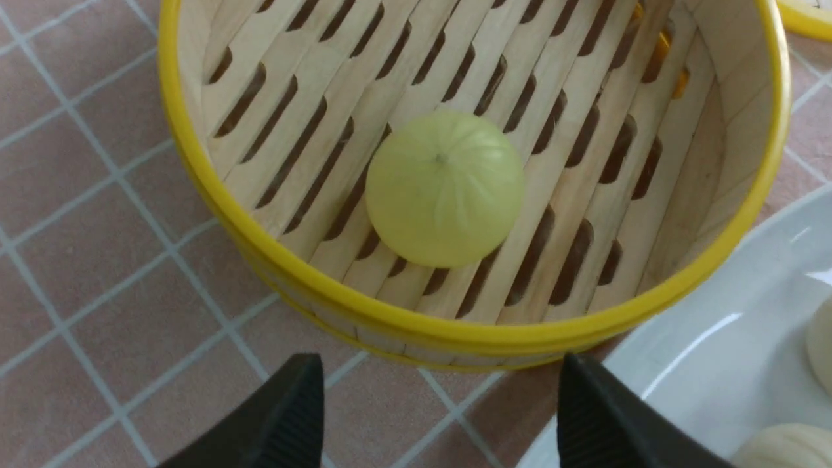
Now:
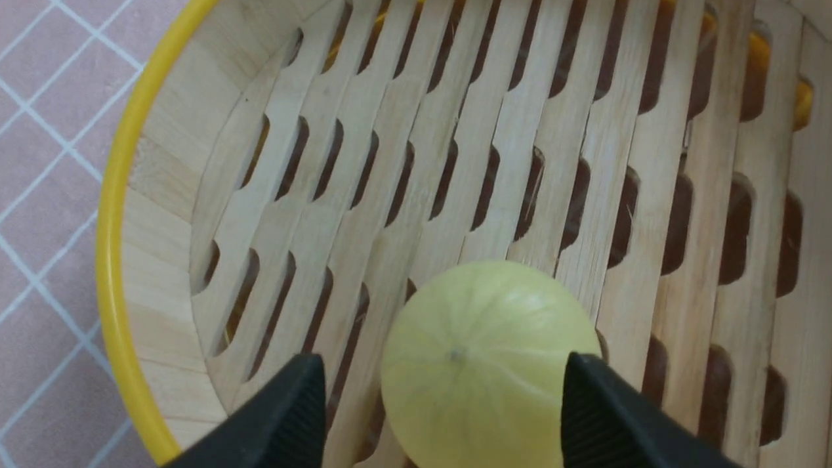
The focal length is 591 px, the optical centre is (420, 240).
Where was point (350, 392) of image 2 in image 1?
[327, 190]
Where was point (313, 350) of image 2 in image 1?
[302, 154]
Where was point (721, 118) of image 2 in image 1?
[630, 75]
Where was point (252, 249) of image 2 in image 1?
[261, 64]
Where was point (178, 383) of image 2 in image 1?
[199, 141]
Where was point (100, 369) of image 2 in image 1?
[78, 130]
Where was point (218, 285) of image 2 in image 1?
[227, 84]
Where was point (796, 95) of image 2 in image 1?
[678, 77]
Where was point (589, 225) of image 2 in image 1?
[526, 122]
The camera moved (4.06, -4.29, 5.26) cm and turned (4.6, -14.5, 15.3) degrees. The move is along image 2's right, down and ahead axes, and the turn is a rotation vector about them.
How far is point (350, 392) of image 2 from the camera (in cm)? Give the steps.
Match in image 1: (327, 190)
Lens distortion: small
Corrected for the turn = (327, 190) rotated by (-4.6, 14.5, -15.3) degrees = (472, 244)
Disparity in y = 244 - 392 = -148 px
Pixels from centre = 244 - 240 = 4 px
Depth = (focal length · move down - pixels from centre · move ahead) / disparity = (591 · (-4.29) - 4 · 5.26) / (-148) = (-2535.39 - 21.04) / (-148) = -2556.43 / (-148) = 17.3 cm
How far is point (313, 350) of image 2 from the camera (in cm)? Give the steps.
Match in image 1: (302, 154)
Lens distortion: small
Corrected for the turn = (302, 154) rotated by (-4.6, 14.5, -15.3) degrees = (440, 217)
Disparity in y = 217 - 350 = -133 px
Pixels from centre = 217 - 240 = -23 px
Depth = (focal length · move down - pixels from centre · move ahead) / disparity = (591 · (-4.29) - (-23) · 5.26) / (-133) = (-2535.39 - (-120.98)) / (-133) = -2414.41 / (-133) = 18.2 cm
